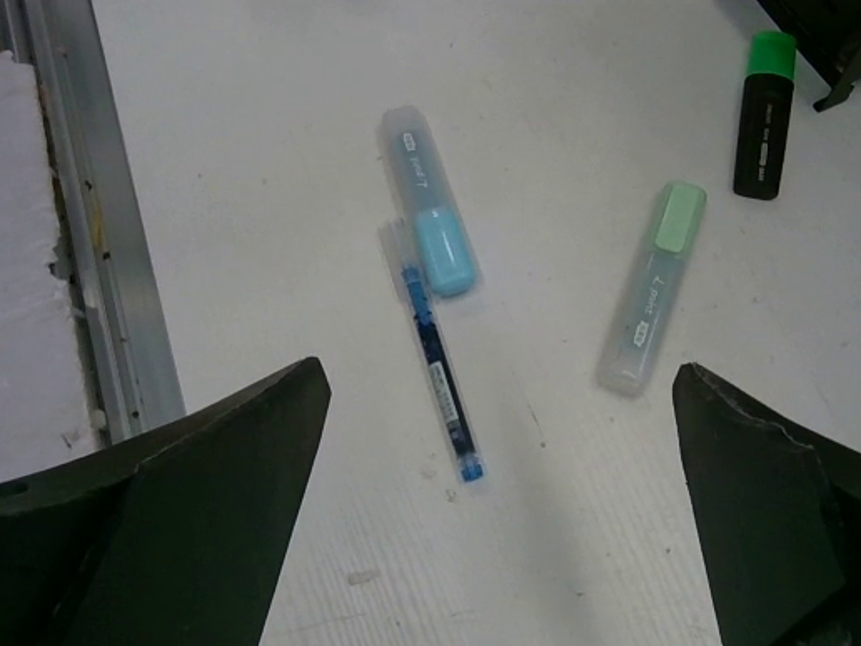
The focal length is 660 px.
Would a person facing the camera see the light green highlighter at pixel (x=654, y=282) to the right of the blue highlighter at pixel (x=429, y=222)? -> no
From the camera's view, if the gripper moved a little leftward, would the space between it and the light green highlighter at pixel (x=654, y=282) get smaller or larger? -> larger
